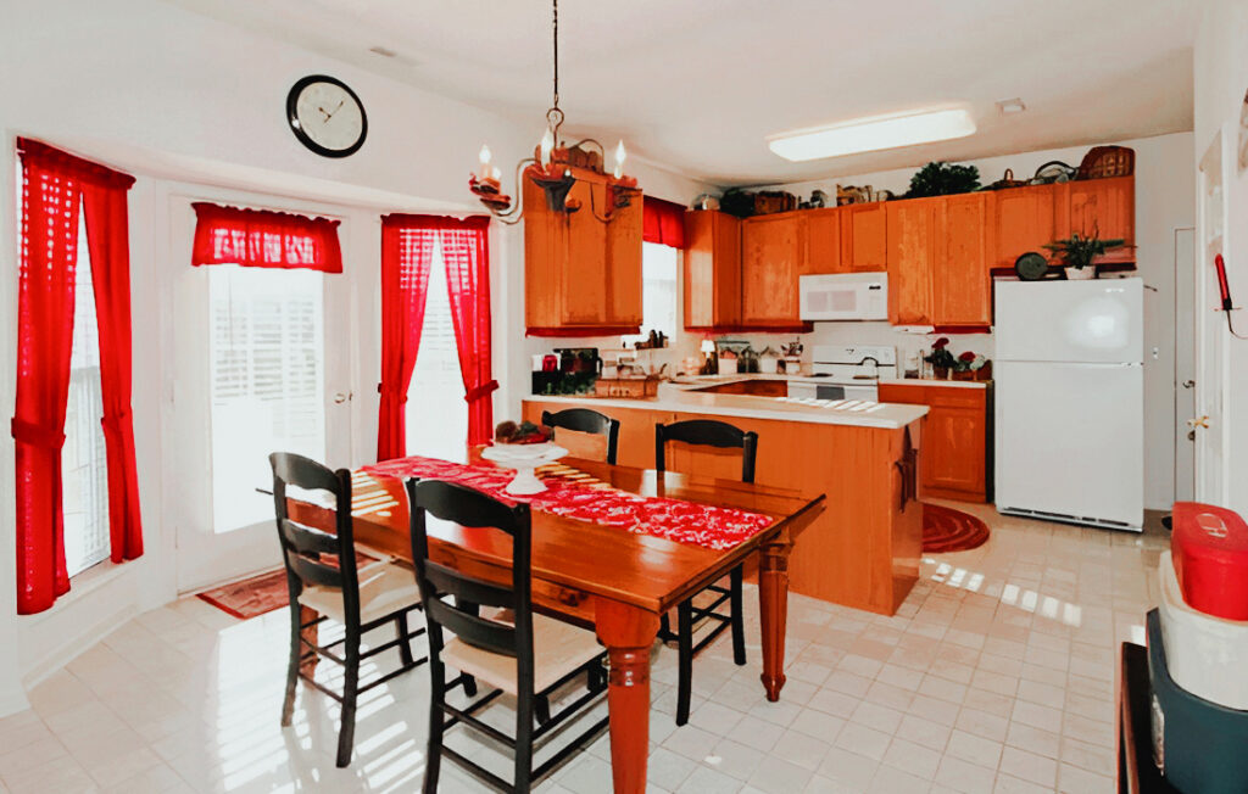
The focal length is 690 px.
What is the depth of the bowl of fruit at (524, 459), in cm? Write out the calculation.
Edges: (547, 428), (508, 494)
Physical size ≈ 27.4 cm
Apparent size = √((547 − 508)² + (494 − 428)²) = 77 px
Depth = focal length × physical size ÷ apparent size = 690 × 27.4 ÷ 77 = 245.5 cm
